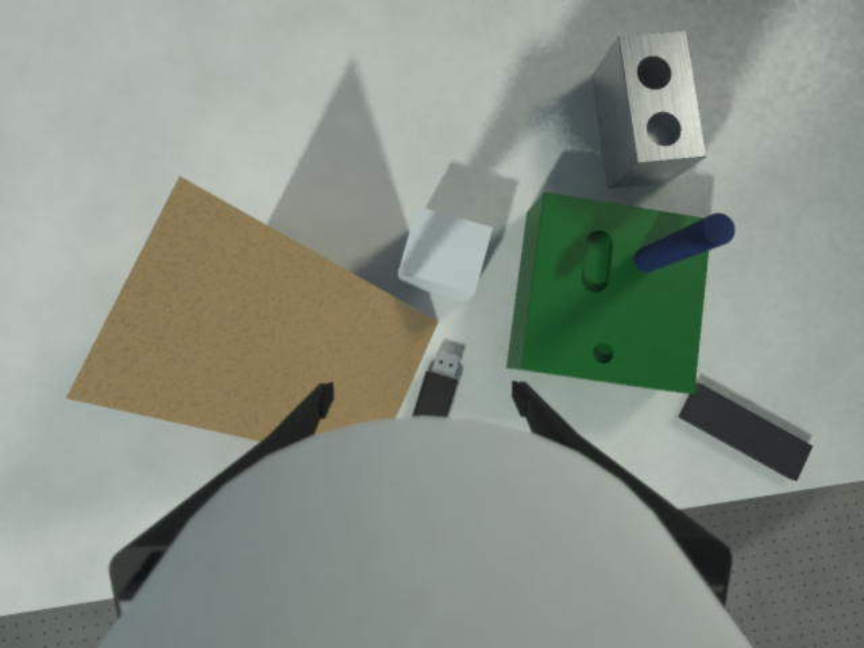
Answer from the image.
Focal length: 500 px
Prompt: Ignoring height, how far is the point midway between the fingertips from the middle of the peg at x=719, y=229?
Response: 5 in.

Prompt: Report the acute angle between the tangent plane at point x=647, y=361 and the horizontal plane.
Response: 0 deg.

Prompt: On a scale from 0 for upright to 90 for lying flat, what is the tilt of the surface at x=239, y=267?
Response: 48 deg.

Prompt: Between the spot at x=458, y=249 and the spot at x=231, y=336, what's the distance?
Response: 4 in.

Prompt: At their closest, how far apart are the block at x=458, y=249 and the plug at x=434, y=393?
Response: 1 in.

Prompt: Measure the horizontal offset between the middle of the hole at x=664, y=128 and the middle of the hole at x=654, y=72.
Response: 1 in.

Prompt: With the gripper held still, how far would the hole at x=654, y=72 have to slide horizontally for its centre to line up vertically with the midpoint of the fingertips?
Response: 7 in.

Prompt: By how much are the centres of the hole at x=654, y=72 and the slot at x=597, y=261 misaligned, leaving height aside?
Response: 4 in.

